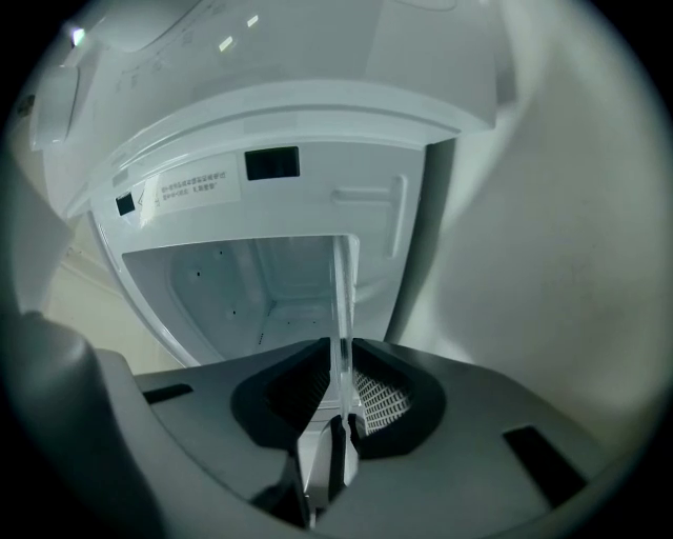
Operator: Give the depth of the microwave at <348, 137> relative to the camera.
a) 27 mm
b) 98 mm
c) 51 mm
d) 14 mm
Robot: c
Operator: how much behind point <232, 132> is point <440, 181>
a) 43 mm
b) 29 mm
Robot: b
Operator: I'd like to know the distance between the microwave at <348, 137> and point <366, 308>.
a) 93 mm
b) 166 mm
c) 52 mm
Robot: a
